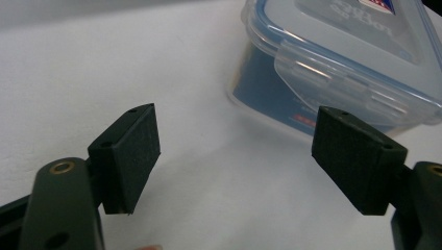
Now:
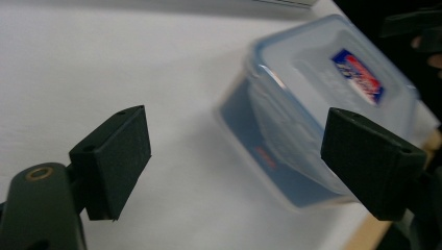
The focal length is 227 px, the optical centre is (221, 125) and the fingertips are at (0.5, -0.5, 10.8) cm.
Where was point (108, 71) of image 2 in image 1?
[111, 77]
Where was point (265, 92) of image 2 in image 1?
[292, 59]
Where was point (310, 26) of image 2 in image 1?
out of view
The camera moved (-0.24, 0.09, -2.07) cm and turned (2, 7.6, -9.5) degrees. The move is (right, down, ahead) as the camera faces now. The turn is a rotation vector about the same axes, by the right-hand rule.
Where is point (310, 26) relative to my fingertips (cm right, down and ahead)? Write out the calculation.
In image 1: out of view, so can't triangulate
Depth by eye ≈ 20.1 cm
Right of the camera = (x - centre x) × depth / focal length = (310 - 221) × 20.1 / 227 = 7.9 cm
Down from the camera = (y - centre y) × depth / focal length = (26 - 125) × 20.1 / 227 = -8.8 cm
Offset = (right, down, depth) - fingertips = (7.9, -8.8, 20.1) - (0.5, -0.5, 10.8) = (7.4, -8.3, 9.3) cm
Would the fingertips close on that exact spot? no
